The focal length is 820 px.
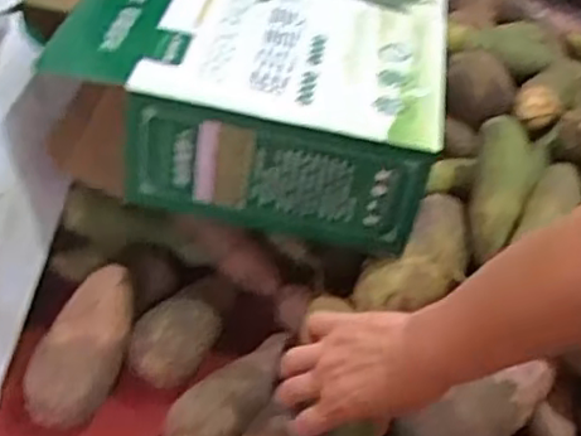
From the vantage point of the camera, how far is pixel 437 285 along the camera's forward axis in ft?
2.583

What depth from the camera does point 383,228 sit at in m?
0.761

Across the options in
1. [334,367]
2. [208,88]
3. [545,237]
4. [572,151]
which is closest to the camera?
[545,237]

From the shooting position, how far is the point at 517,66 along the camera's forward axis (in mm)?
1016

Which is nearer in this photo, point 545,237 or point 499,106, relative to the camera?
point 545,237

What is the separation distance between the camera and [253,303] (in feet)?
2.815

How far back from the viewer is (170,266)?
0.875 metres

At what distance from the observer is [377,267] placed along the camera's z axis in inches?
31.08

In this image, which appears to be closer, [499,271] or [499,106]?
[499,271]

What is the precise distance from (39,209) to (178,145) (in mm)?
176

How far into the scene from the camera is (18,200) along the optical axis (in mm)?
786

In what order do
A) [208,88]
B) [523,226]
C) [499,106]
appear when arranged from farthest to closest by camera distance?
[499,106] > [523,226] > [208,88]

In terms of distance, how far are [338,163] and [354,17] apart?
8.22 inches

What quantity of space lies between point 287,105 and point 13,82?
283 millimetres

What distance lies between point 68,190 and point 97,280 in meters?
0.098

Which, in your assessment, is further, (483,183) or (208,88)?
(483,183)

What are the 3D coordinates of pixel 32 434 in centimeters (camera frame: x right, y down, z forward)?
(-23.2, 19.4, 74.2)

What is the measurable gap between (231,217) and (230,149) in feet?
0.350

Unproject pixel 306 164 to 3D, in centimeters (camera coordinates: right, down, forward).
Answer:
(1.4, -4.7, 71.5)

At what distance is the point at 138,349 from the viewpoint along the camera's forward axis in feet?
2.564

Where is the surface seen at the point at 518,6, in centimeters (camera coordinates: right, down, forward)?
(39.1, -36.2, 139.9)

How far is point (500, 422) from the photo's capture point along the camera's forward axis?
716 mm

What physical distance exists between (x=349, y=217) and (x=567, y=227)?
313mm
